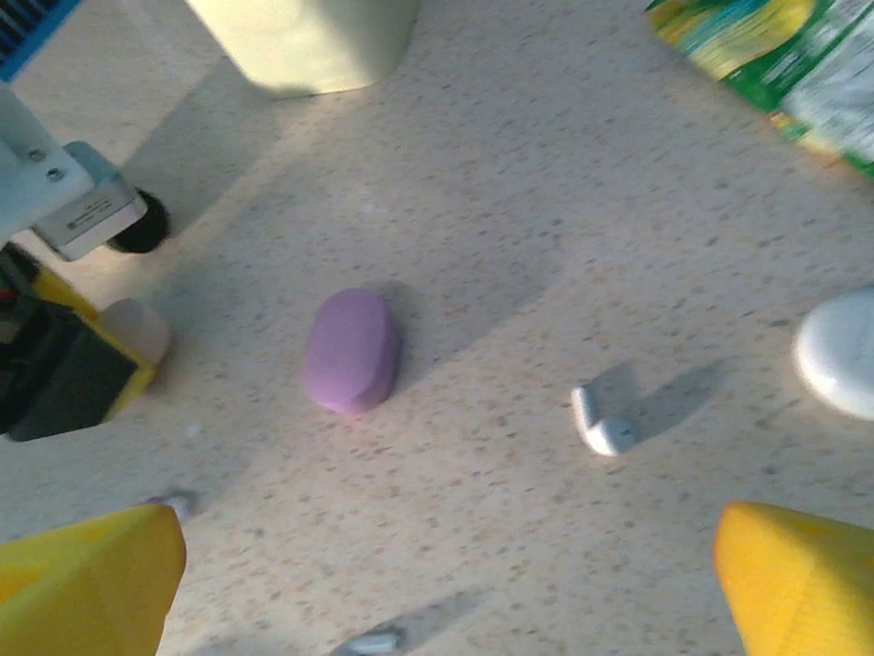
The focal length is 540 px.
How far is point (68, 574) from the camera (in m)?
0.068
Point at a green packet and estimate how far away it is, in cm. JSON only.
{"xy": [796, 58], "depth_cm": 24.6}
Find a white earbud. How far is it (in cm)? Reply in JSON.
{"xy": [608, 436], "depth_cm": 20.7}
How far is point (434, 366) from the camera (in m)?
0.256
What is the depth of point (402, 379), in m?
0.258
